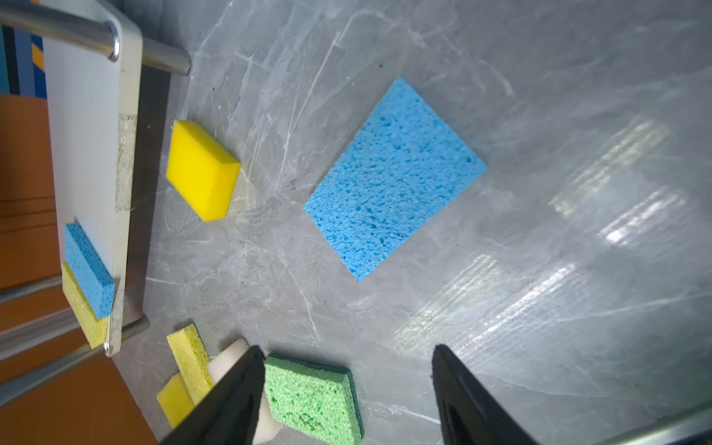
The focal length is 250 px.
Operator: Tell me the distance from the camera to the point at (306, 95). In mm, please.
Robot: 212
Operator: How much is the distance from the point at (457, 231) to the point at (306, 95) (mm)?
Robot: 158
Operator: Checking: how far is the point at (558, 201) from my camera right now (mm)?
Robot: 142
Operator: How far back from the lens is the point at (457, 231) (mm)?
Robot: 173
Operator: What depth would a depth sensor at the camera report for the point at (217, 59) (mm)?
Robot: 255
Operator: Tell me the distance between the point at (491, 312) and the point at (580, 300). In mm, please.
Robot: 48
